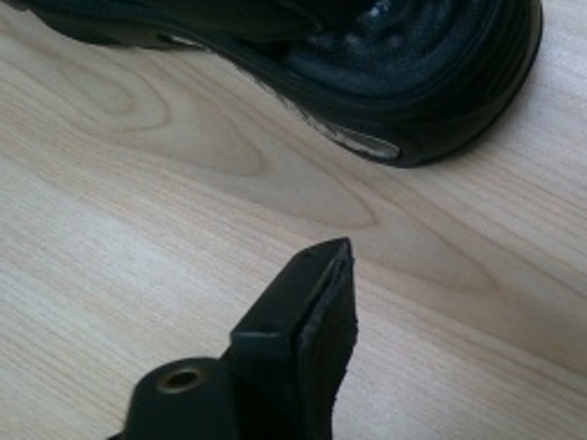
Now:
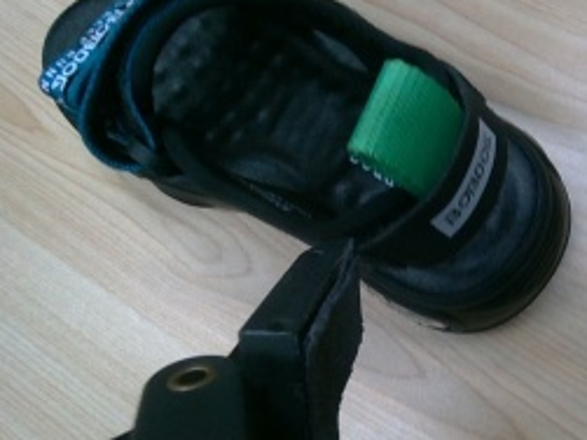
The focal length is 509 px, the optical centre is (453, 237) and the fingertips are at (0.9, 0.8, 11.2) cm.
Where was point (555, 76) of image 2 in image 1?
out of view
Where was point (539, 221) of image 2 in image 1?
out of view
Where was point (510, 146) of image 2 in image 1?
out of view
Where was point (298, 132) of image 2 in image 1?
out of view
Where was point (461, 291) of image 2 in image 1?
[405, 92]
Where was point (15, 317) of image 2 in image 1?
out of view
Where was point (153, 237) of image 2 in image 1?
[50, 90]
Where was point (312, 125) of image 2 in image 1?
out of view
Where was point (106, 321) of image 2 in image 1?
[3, 190]
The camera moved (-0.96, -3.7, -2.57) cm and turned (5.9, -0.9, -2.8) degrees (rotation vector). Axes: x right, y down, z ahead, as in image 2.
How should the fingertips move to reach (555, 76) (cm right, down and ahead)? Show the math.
In image 1: out of view, so can't triangulate
Depth: about 18.9 cm
Right of the camera = (x - centre x) * depth / focal length = (555 - 453) * 18.9 / 509 = 3.8 cm
Down from the camera = (y - centre y) * depth / focal length = (76 - 237) * 18.9 / 509 = -6.0 cm
From the fingertips = (right, down, depth) - fingertips = (3.8, -6.0, 18.9) - (0.9, 0.8, 11.2) = (2.9, -6.8, 7.7) cm
Between the fingers? no
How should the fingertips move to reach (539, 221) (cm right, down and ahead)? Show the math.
In image 1: out of view, so can't triangulate
Depth: about 14.7 cm
Right of the camera = (x - centre x) * depth / focal length = (539 - 453) * 14.7 / 509 = 2.5 cm
Down from the camera = (y - centre y) * depth / focal length = (221 - 237) * 14.7 / 509 = -0.5 cm
From the fingertips = (right, down, depth) - fingertips = (2.5, -0.5, 14.7) - (0.9, 0.8, 11.2) = (1.6, -1.3, 3.5) cm
Between the fingers? no
